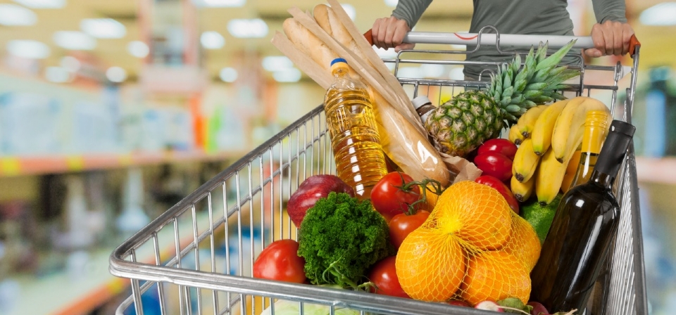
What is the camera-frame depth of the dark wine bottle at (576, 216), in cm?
67.4
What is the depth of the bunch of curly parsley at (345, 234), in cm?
72.5
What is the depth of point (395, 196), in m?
0.899
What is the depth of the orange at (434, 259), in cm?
63.9
